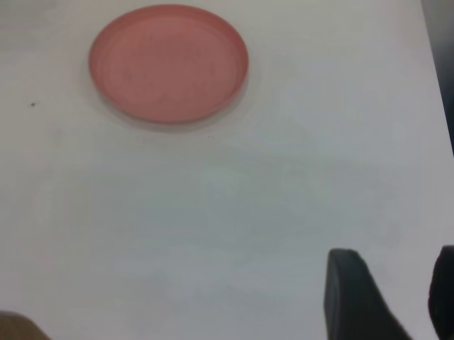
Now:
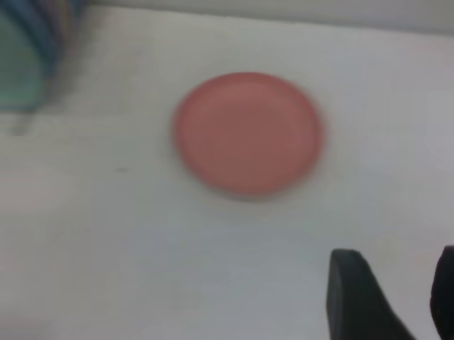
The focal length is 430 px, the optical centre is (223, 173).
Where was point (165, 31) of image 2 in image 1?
out of view
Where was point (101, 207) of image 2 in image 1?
[20, 141]
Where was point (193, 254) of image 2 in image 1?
[122, 183]
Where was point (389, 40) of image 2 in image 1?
out of view
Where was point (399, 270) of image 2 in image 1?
[322, 188]
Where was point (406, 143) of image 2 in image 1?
[328, 75]
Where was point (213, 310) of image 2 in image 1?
[144, 234]
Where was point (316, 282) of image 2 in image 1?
[245, 202]
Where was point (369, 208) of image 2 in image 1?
[294, 134]
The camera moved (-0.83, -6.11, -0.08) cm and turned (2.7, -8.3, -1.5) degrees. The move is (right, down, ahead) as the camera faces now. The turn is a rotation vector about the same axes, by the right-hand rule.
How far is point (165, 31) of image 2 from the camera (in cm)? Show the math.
In image 1: out of view, so can't triangulate
Depth ≈ 71.3 cm
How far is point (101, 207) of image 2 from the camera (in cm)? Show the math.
In image 1: (20, 141)
Lens distortion: small
With the camera's turn undone = (20, 141) rotated by (-2.7, 8.3, 1.5) degrees = (93, 158)
Shift in y = 158 - 207 = -49 px
Pixels from centre = 158 - 173 = -15 px
Depth = (focal length * move down - pixels from centre * move ahead) / shift = (430 * (-6.11) - (-15) * (-0.08)) / (-49) = (-2627.3 - 1.2) / (-49) = -2628.5 / (-49) = 53.6 cm
